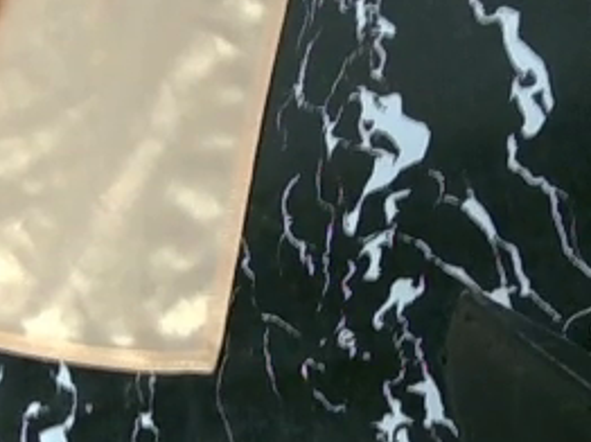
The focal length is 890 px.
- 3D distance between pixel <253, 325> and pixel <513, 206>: 0.107 m
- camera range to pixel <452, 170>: 0.332 m
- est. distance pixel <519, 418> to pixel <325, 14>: 0.275 m
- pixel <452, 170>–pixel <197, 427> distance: 0.138 m
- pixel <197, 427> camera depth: 0.343 m
